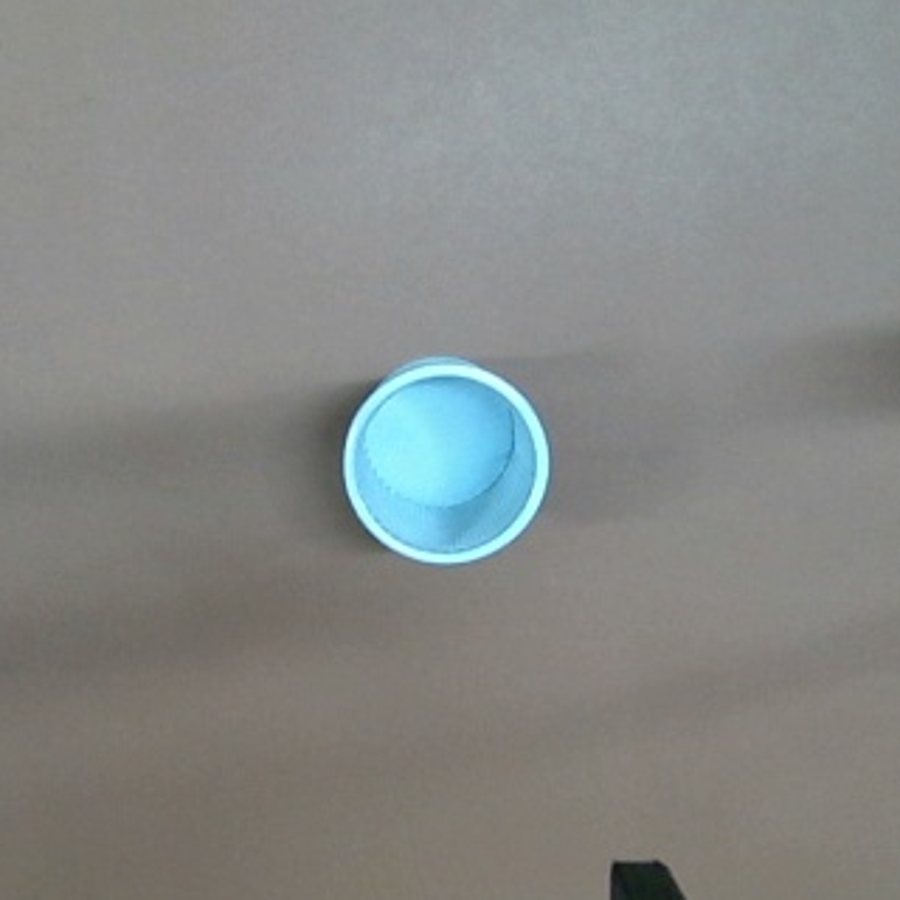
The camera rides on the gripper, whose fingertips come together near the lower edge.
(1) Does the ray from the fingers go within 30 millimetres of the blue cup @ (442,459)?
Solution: no
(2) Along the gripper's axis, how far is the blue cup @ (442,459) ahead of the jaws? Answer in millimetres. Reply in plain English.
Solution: The blue cup @ (442,459) lies ahead of the gripper tips, along the gripper axis, by 415 millimetres.
